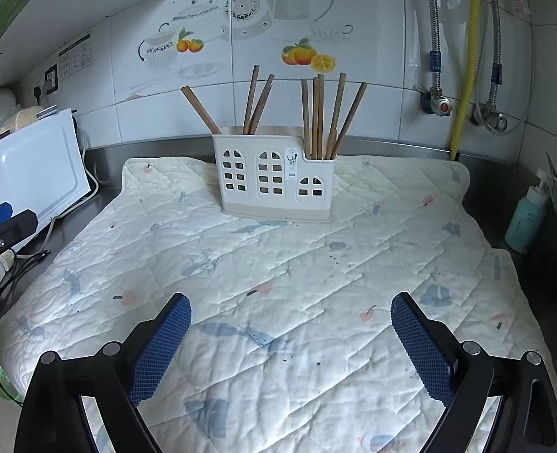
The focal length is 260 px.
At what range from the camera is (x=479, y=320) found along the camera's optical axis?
0.220 metres

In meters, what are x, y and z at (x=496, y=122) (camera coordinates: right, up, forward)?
(0.395, 0.190, 0.313)

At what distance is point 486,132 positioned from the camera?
0.383 m

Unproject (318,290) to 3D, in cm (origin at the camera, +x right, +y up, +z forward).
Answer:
(4.7, -7.5, 29.3)

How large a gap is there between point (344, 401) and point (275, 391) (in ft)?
0.200

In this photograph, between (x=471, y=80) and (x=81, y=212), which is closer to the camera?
(x=471, y=80)

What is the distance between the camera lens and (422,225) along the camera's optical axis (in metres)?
0.395

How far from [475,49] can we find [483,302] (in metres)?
0.424

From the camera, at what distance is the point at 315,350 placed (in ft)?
0.743

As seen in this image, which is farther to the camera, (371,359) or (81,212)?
(81,212)

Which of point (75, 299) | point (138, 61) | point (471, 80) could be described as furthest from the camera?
point (138, 61)

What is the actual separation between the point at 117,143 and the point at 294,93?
0.473 meters

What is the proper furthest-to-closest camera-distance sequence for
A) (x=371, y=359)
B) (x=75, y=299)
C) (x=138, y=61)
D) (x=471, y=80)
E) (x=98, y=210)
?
(x=98, y=210) > (x=138, y=61) > (x=471, y=80) > (x=75, y=299) > (x=371, y=359)

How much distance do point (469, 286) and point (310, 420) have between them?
0.259 metres

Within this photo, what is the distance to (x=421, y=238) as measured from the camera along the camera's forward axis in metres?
0.367

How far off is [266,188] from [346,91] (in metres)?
0.240

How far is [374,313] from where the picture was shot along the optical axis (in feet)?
0.845

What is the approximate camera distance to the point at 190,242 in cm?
38.0

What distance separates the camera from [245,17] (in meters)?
0.368

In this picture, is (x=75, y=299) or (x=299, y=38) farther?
(x=299, y=38)

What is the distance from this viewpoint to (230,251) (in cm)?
36.1

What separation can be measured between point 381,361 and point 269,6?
56.8cm

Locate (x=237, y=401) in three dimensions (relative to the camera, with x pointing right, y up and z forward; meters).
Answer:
(-0.037, -0.151, 0.185)
